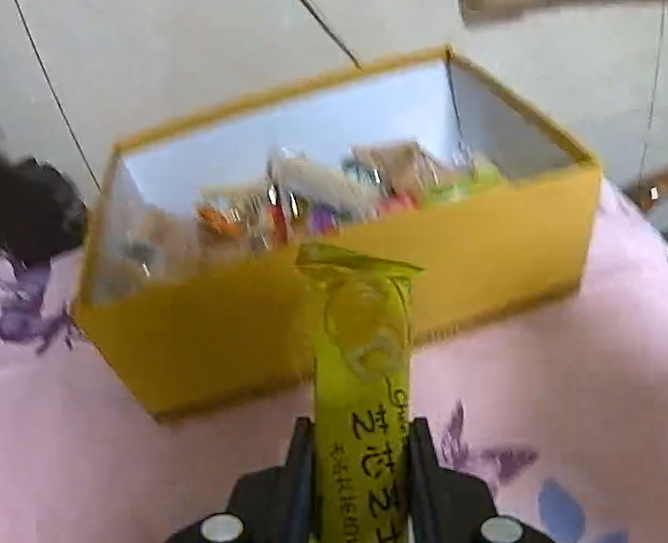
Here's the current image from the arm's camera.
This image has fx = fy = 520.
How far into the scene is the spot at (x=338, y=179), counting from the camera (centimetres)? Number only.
41.3
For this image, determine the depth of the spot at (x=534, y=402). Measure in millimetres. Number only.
305
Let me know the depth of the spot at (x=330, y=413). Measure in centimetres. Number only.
10.8
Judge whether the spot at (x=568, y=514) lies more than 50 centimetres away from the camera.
No.
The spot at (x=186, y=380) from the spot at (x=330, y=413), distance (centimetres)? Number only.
22.9
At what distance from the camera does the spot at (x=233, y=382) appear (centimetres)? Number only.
32.6
